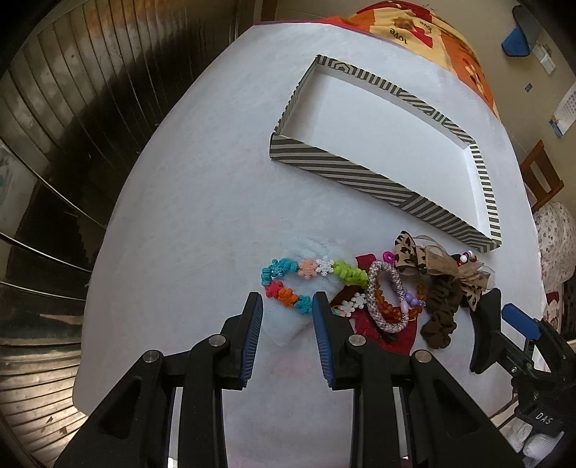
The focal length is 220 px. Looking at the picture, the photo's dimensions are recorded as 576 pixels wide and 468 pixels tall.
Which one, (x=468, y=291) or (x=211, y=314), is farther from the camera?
(x=468, y=291)

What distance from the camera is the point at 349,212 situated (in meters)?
0.208

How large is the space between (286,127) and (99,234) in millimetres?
315

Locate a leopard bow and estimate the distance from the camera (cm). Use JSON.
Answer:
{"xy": [446, 268], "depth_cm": 16.8}

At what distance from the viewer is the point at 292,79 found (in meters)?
0.265

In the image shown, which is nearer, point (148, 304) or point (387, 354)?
point (387, 354)

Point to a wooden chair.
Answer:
(540, 179)

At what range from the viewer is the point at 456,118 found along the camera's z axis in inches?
12.98

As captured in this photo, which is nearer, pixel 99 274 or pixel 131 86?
pixel 99 274

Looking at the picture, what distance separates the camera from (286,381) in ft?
0.504

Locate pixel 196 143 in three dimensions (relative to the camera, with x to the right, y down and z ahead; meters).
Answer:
(-0.096, -0.103, 0.203)

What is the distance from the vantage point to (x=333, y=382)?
0.066 metres

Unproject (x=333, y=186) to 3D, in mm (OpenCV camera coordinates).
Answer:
(45, -56, 214)

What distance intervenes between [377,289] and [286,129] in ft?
0.619

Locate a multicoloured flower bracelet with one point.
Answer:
(306, 279)

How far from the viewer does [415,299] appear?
185 millimetres

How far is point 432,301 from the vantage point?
0.583ft

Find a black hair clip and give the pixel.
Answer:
[484,331]

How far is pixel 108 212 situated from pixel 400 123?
488 millimetres

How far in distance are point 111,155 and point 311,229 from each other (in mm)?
319

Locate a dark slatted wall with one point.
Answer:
(72, 143)

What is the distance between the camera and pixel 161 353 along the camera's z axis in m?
0.067

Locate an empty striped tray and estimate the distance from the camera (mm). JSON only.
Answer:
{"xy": [360, 176], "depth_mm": 195}
